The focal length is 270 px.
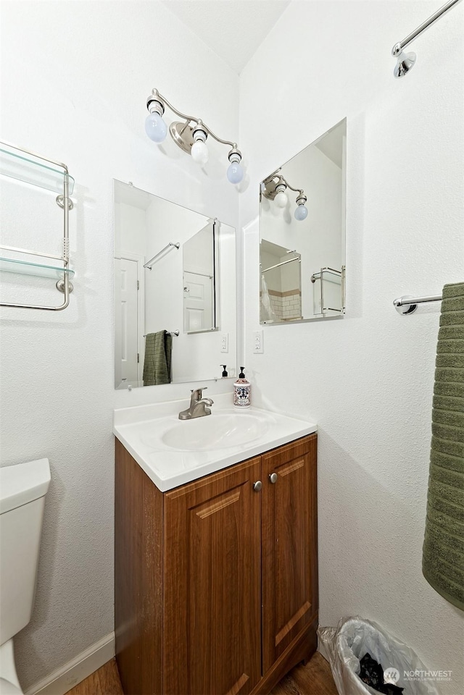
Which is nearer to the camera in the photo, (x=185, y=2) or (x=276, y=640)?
(x=276, y=640)

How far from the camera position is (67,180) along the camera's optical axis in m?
0.95

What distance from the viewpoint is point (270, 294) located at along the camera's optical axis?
1.34 meters

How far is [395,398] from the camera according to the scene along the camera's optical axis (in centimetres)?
88

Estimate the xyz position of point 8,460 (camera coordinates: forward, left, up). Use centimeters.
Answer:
(88, 72, -36)

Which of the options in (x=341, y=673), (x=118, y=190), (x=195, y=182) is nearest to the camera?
(x=341, y=673)

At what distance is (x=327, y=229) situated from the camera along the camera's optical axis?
3.54 ft

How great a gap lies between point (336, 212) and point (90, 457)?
133 cm

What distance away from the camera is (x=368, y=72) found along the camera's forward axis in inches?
37.2

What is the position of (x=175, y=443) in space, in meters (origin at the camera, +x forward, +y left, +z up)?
(1.09, 0.22, -0.38)

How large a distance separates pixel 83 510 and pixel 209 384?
0.72m

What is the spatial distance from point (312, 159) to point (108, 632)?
2.07 metres

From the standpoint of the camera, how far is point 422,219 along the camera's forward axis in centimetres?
82

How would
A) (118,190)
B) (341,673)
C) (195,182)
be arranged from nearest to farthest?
(341,673), (118,190), (195,182)

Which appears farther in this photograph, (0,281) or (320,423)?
(320,423)

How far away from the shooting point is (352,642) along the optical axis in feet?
2.94

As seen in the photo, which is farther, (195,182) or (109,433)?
(195,182)

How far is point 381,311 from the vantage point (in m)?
0.91

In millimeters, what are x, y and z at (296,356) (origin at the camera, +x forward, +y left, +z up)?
(1205, -284, -40)

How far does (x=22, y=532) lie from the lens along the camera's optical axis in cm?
78

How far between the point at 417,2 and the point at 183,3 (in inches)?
39.5

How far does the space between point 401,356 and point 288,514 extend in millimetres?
664

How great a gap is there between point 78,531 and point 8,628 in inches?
10.8
